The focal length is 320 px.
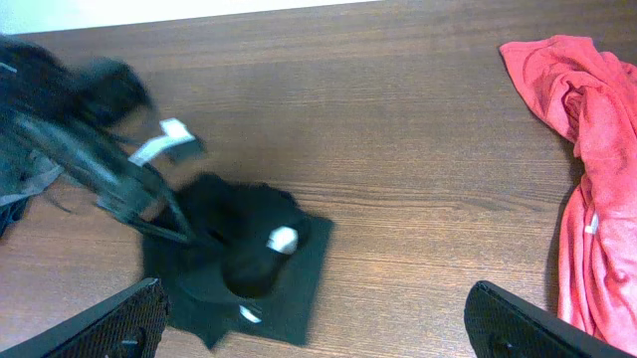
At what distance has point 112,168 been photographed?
0.244m

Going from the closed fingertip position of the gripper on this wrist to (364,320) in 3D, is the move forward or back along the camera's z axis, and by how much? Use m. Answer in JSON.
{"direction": "forward", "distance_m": 0.272}

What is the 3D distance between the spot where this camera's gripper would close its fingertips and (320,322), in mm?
308

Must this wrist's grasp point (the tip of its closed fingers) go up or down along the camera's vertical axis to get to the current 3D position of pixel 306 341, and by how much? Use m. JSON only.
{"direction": "down", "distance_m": 0.151}

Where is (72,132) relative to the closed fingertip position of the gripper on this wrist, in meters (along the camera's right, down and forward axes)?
(-0.176, -0.068, 0.137)

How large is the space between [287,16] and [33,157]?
0.503 m

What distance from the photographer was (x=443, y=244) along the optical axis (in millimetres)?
390

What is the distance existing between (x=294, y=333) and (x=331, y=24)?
0.522 m

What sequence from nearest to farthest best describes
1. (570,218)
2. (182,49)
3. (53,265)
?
(570,218)
(53,265)
(182,49)

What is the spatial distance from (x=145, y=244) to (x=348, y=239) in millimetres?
282

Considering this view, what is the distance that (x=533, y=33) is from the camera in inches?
20.25

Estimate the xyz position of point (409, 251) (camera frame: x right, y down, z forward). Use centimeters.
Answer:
(11.4, 8.9, 39.3)

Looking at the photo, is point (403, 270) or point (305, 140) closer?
point (403, 270)

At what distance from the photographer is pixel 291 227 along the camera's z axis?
39.8 cm

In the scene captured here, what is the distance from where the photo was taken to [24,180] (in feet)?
1.651

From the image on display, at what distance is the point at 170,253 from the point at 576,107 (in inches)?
21.95

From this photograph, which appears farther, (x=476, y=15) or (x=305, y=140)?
(x=476, y=15)

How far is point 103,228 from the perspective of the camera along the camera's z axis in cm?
47.9

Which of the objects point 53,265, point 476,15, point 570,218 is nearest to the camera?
point 570,218

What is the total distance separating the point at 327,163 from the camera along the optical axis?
0.467 m

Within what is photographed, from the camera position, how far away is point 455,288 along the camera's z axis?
1.200ft

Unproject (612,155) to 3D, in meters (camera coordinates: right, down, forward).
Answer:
(0.346, -0.027, 0.373)

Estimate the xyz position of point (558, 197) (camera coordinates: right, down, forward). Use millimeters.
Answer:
(298, 23, 393)

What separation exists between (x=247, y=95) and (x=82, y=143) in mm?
345

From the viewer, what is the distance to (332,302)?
1.249 feet

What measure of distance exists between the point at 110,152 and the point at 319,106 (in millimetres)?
330
